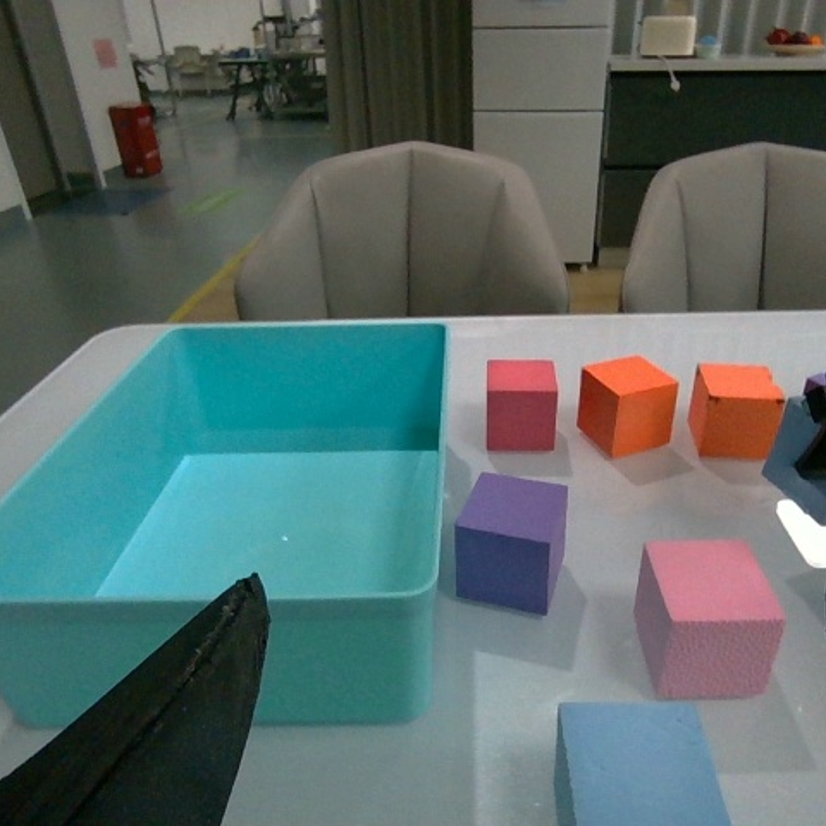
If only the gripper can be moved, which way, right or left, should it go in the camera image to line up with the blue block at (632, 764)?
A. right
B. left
A. right
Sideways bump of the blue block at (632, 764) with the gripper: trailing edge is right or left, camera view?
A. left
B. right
A. left
